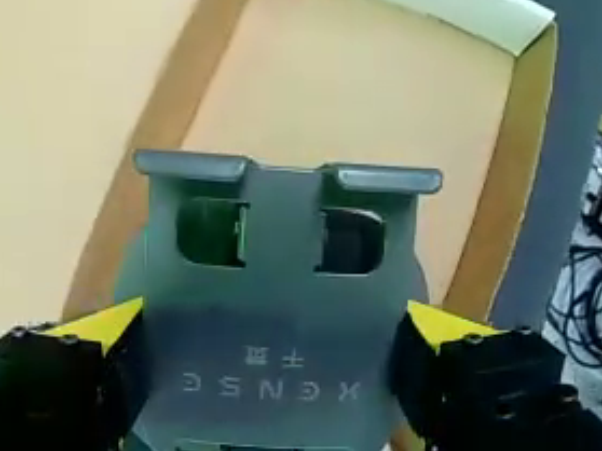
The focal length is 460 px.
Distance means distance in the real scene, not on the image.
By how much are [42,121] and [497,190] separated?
0.603 ft

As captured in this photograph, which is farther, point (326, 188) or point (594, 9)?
point (594, 9)

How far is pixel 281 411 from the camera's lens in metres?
0.095

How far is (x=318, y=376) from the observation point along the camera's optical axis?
9.4 cm

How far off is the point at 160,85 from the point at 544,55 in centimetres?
16.0

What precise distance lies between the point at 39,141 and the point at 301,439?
13.1cm

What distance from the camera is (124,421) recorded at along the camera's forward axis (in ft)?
0.274

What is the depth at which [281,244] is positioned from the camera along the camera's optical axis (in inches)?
3.60

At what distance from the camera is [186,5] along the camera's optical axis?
0.155 metres

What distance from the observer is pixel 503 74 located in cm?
19.5

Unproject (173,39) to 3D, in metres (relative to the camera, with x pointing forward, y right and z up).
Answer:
(0.156, -0.048, 0.069)

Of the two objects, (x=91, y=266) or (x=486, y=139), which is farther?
(x=486, y=139)

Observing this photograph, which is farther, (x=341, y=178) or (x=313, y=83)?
(x=313, y=83)

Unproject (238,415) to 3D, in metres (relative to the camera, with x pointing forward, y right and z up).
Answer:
(0.094, -0.013, -0.043)

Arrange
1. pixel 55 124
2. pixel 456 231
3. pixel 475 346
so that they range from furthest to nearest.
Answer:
pixel 456 231 > pixel 55 124 > pixel 475 346

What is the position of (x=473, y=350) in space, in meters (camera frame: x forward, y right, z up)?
(0.076, 0.031, -0.023)

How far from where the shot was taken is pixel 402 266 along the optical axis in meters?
0.096

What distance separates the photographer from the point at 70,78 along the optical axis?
14.5 centimetres

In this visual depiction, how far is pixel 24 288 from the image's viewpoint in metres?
0.147

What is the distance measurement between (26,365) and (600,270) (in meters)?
1.056

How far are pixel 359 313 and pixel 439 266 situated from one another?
110 millimetres

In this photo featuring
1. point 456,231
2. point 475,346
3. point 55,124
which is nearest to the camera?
point 475,346

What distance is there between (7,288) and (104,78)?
8.8 cm
